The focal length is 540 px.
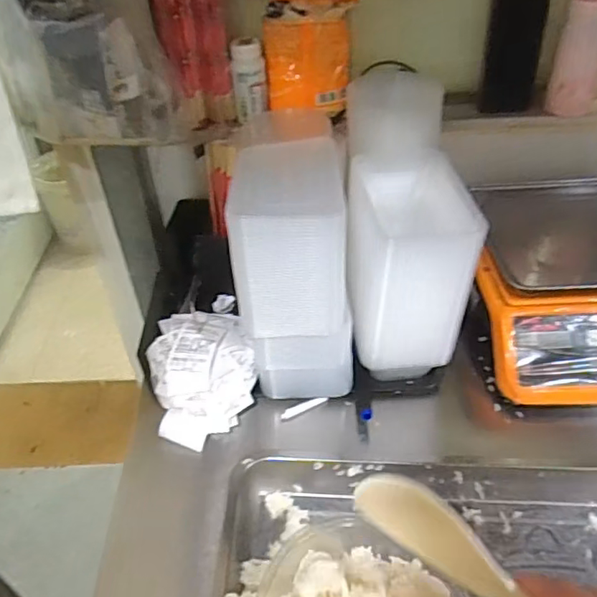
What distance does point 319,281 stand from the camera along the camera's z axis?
57.0 centimetres

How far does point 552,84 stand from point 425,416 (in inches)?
19.58

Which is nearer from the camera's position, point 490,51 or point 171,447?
point 171,447

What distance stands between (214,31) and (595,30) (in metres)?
0.502

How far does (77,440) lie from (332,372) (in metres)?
1.590

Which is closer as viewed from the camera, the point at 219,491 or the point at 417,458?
the point at 219,491

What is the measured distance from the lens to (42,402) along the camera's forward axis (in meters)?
1.958

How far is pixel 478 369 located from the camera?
76.6 centimetres

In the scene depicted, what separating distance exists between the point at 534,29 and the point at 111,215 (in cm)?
65.1

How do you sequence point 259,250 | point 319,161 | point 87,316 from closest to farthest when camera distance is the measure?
point 259,250, point 319,161, point 87,316

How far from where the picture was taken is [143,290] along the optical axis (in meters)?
0.905

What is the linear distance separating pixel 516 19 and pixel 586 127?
0.626 feet

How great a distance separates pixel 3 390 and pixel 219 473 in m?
1.660

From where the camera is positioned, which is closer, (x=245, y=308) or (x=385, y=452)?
(x=245, y=308)

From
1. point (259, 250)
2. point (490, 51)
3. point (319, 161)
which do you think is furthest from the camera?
point (490, 51)

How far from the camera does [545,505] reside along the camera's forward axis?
59.2 cm

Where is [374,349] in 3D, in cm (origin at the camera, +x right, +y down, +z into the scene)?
(9.4, 6.2, 66.7)

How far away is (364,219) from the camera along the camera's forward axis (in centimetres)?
61.3

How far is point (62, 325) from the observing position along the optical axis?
2.327 metres

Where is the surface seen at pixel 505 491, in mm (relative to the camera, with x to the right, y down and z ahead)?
(232, 216, 605)

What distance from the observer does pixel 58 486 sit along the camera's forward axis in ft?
4.926

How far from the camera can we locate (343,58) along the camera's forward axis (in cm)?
74.0

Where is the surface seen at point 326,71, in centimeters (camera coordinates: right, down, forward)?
(3.8, -31.5, 75.0)
